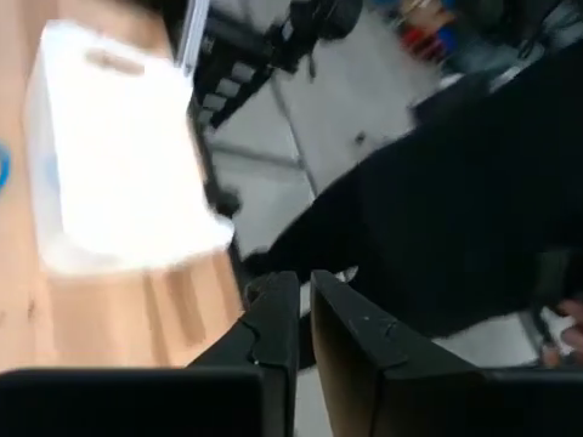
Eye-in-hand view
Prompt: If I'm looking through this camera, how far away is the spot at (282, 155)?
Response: 2.27 meters

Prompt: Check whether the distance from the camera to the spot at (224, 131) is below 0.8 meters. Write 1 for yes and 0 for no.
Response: 0

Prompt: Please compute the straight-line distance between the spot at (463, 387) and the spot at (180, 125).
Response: 0.39 meters

